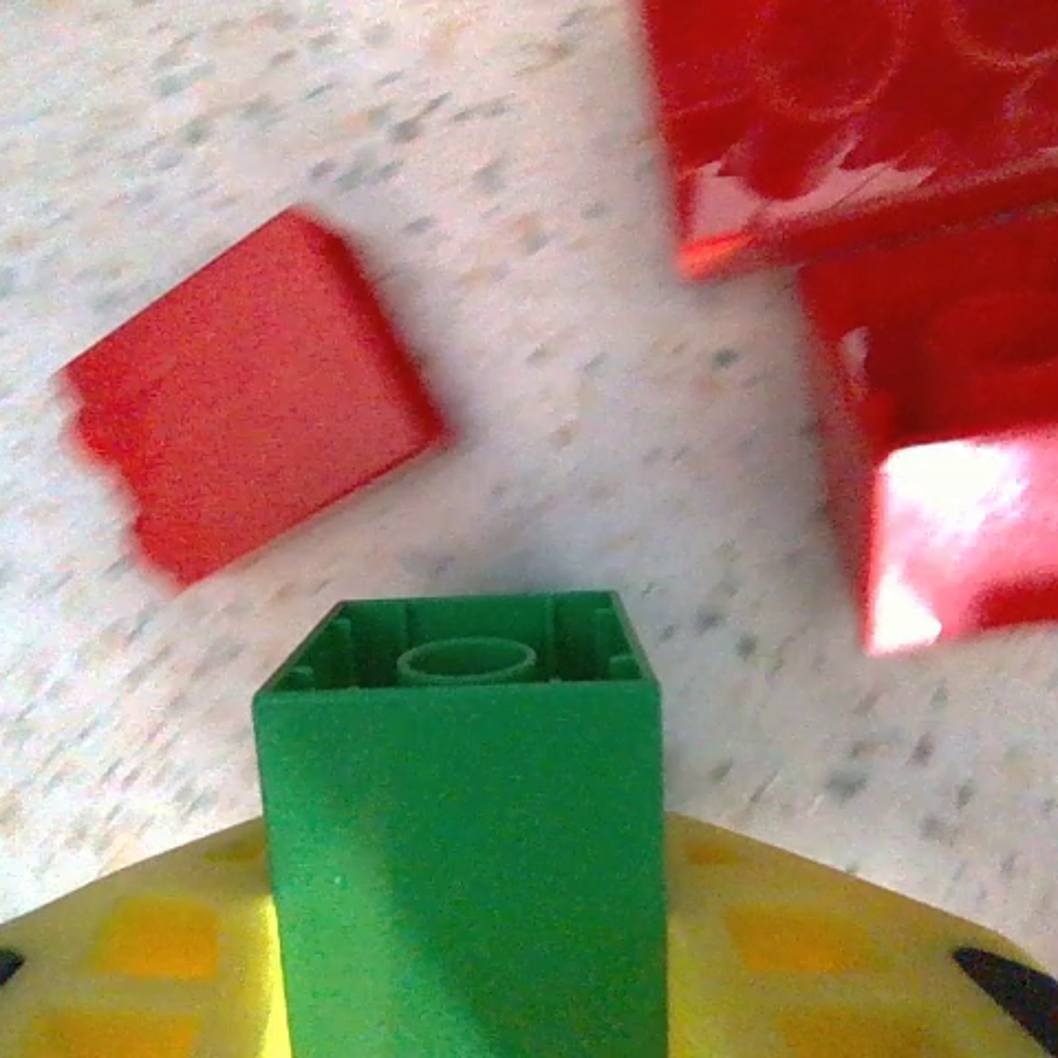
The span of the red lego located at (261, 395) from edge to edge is 3.8 centimetres.
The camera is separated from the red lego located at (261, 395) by 10.0 centimetres.
